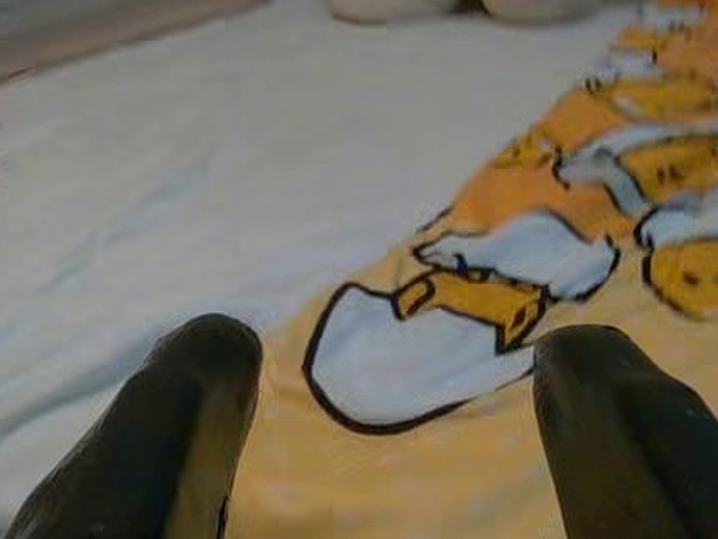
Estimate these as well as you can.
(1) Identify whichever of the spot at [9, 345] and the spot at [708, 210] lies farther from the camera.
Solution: I'd go with the spot at [708, 210].
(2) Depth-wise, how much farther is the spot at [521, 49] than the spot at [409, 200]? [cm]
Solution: 40.6 cm behind.
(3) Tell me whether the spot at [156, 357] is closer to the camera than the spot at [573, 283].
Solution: yes
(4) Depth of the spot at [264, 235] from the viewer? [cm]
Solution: The camera is 54.0 cm from the spot at [264, 235].
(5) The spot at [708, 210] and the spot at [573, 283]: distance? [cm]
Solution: Around 15.7 cm.
